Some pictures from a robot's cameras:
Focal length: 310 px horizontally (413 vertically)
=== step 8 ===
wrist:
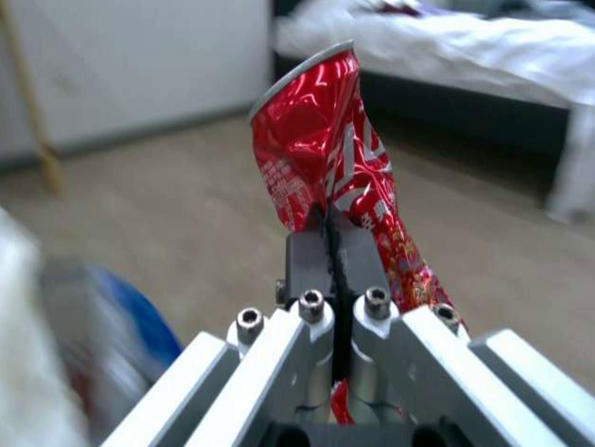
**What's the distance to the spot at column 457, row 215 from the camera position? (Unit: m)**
around 1.31m

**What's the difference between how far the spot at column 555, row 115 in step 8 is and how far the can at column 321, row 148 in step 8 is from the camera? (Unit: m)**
around 1.13m

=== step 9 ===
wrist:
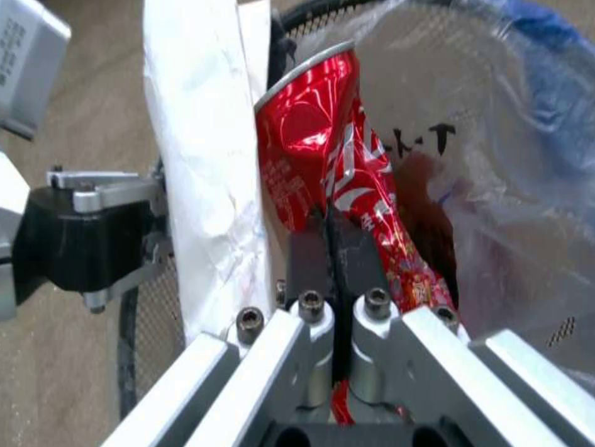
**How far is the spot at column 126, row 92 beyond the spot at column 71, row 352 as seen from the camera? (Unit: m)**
around 0.36m

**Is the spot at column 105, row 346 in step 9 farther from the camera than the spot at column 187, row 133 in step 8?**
no

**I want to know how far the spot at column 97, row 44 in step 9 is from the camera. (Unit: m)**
around 1.08m

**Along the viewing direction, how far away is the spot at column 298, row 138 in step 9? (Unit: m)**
around 0.12m

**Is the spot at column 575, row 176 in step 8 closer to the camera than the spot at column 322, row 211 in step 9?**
no

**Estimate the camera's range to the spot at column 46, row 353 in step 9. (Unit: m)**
around 0.57m

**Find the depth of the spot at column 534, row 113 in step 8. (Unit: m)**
around 1.31m

